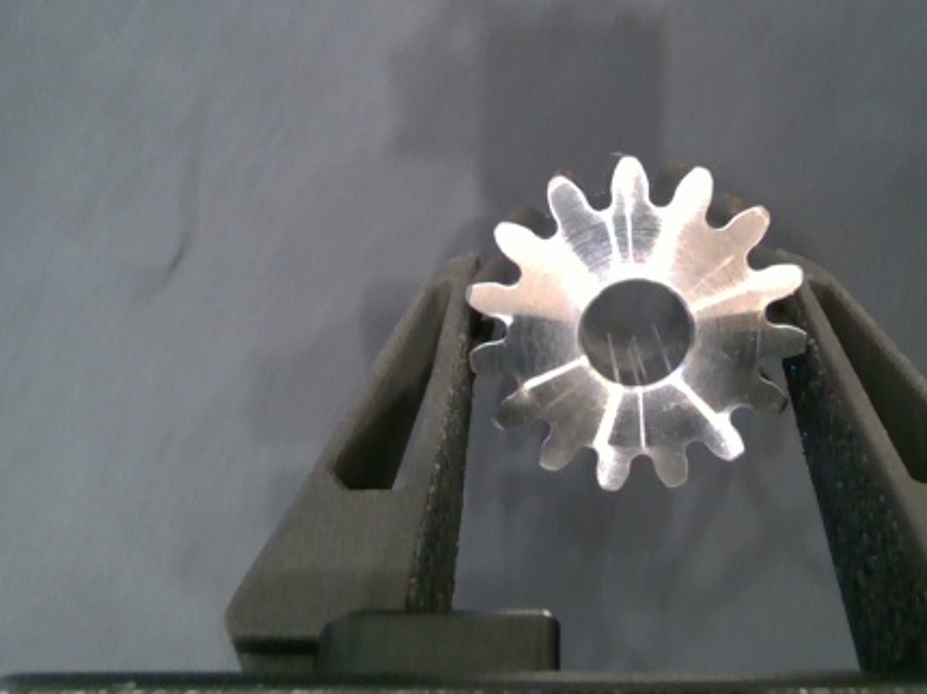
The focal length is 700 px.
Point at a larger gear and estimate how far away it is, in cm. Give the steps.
Location: (710, 289)
Endpoints: (626, 155), (646, 457)
Apparent span = sqrt((646 - 626)^2 + (457 - 155)^2) = 303 px
Real span: about 4.4 cm
Depth = focal length * real span / apparent span = 700 * 4.4 / 303 = 10.2 cm
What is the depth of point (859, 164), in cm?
16.5
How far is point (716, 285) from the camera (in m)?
0.099
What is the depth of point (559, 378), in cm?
10.2
